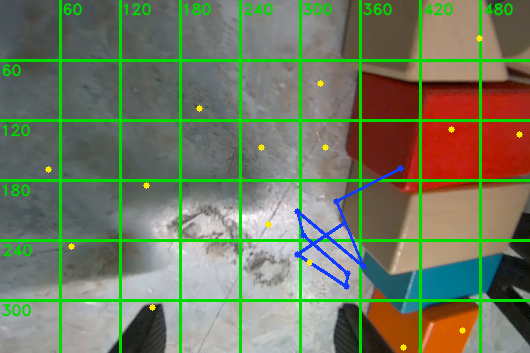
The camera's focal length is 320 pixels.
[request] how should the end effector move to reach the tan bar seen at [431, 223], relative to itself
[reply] right by 2.4 inches, then up by 0.7 inches, then forward by 0.7 inches
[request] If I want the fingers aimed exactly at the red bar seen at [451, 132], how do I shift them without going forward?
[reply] right by 2.4 inches, then up by 1.9 inches
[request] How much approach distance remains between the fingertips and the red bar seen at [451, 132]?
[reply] 0.9 inches
